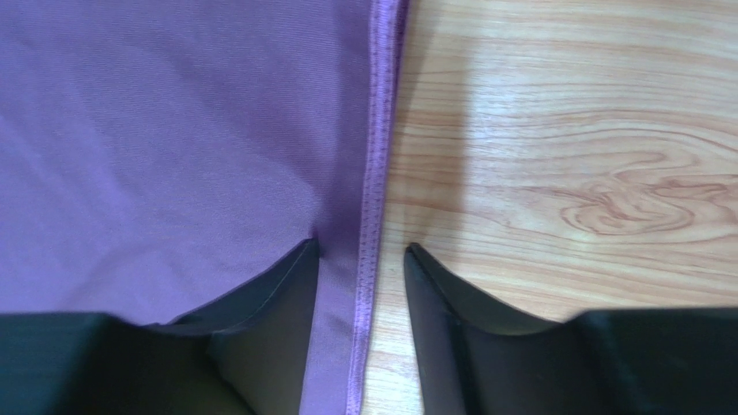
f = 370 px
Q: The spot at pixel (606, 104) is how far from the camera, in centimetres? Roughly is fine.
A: 12 cm.
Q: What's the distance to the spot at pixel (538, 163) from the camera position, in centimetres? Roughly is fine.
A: 13 cm, roughly.
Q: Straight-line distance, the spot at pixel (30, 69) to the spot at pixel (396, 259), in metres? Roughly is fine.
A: Roughly 0.15 m.
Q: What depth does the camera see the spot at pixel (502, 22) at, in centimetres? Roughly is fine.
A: It's roughly 11 cm from the lens.
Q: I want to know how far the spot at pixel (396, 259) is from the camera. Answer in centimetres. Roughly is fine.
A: 15 cm from the camera.
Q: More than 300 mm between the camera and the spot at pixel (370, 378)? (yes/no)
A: No.
